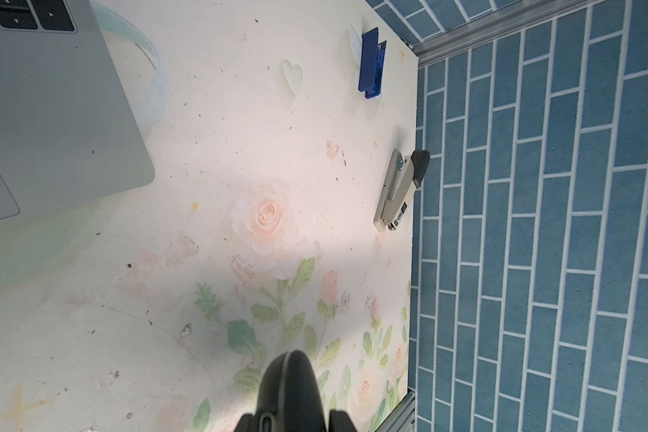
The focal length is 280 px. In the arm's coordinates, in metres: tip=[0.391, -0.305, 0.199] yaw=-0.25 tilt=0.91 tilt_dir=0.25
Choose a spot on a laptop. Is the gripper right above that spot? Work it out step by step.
Laptop: pixel (22, 140)
Going straight down, the gripper lands at: (117, 313)
Offset right in the picture ≈ -0.046 m
Offset up in the picture ≈ 0.109 m
Picture right, in the arm's axes = (cos(yaw), sin(yaw)) = (cos(-0.25), sin(-0.25)) = (0.969, -0.247)
Picture up, in the arm's axes = (-sin(yaw), cos(yaw)) = (0.247, 0.969)
Move = offset right × picture right + offset up × picture up = -0.046 × (0.969, -0.247) + 0.109 × (0.247, 0.969) = (-0.018, 0.117) m
Target = tip + move = (0.391, -0.305) + (-0.018, 0.117) = (0.373, -0.188) m
Length of the move = √((-0.018)² + 0.117²) = 0.118 m
Lined up (within 0.02 m)? 0.118 ≥ 0.02, so no
